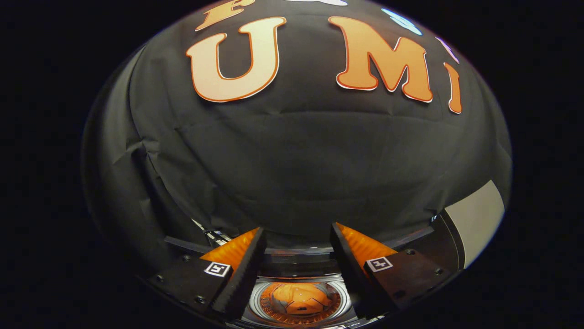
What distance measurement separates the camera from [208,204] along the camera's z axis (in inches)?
22.55

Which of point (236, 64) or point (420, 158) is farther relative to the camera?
point (420, 158)

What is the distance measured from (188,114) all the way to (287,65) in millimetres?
341

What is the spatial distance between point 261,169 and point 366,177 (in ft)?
1.133

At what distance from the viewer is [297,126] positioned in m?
0.379

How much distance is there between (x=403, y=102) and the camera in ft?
1.038

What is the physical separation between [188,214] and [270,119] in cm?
63.9

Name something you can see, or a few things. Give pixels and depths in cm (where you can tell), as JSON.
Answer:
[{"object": "pale panel", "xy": [477, 217]}, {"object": "washing machine", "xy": [299, 267]}, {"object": "dark cloth booth wall", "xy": [301, 173], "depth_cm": 45.3}, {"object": "clothes", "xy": [299, 296]}]

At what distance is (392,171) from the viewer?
439mm

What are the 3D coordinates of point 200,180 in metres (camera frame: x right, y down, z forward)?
(-0.381, 0.064, 0.496)

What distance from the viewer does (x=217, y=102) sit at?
333 mm

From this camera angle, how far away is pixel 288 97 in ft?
1.100

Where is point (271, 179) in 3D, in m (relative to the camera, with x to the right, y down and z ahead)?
(-0.079, 0.050, 0.471)

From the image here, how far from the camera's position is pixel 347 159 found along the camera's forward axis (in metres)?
0.424

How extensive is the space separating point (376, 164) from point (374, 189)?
0.392 feet

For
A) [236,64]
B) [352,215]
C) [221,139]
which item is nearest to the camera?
[236,64]

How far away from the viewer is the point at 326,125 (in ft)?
1.228

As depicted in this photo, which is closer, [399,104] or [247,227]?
[399,104]
